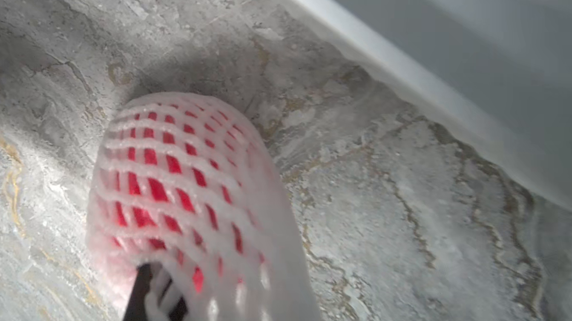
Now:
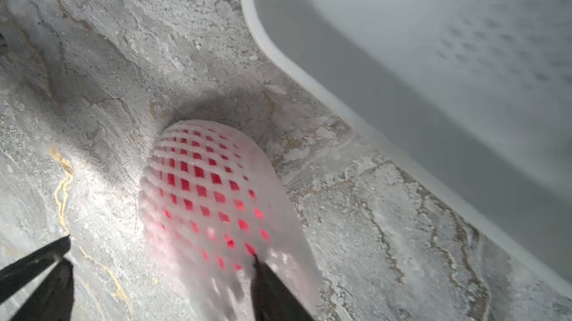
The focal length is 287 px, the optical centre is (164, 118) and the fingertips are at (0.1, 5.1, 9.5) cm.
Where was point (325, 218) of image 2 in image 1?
[336, 196]
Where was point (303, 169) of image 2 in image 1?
[307, 137]
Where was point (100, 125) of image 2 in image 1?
[48, 98]
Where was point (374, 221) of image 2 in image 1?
[399, 195]
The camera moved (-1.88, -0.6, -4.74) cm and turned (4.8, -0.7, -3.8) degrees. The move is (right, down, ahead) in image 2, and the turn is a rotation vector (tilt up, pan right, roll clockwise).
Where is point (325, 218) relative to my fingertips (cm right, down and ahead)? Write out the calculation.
In image 1: (336, 196)
Lens distortion: small, but non-square pixels can throw off triangulation
Estimated depth: about 20.2 cm
Right of the camera: about 11.4 cm
Down from the camera: about 6.6 cm
From the fingertips = (right, down, depth) - fingertips = (11.4, 6.6, 20.2) - (0.1, 5.1, 9.5) = (11.3, 1.5, 10.7) cm
Would the fingertips close on that exact spot? no
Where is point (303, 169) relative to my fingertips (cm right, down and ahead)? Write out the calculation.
In image 1: (307, 137)
Lens distortion: small
Without the rotation = (307, 137) rotated by (-4.8, 0.7, 3.8) degrees = (311, 171)
Parallax in x = 311 - 303 = 8 px, too small to triangulate
Estimated depth: about 20.2 cm
Right of the camera: about 9.9 cm
Down from the camera: about 3.4 cm
From the fingertips = (right, down, depth) - fingertips = (9.9, 3.4, 20.2) - (0.1, 5.1, 9.5) = (9.8, -1.7, 10.7) cm
Would the fingertips close on that exact spot? no
